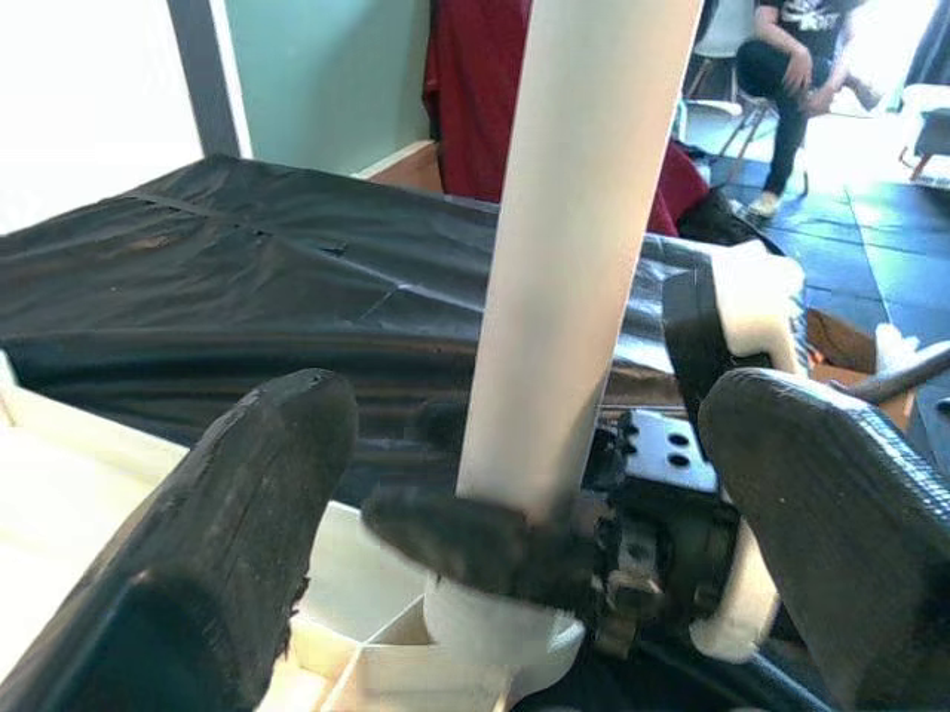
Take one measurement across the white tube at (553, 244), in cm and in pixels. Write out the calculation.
Real size: about 4.1 cm
Opposite edges: (499, 232), (635, 264)
Apparent size = sqrt((635 - 499)^2 + (264 - 232)^2) = 140 px
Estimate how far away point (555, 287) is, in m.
0.174
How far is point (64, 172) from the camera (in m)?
0.656
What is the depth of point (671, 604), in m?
0.177
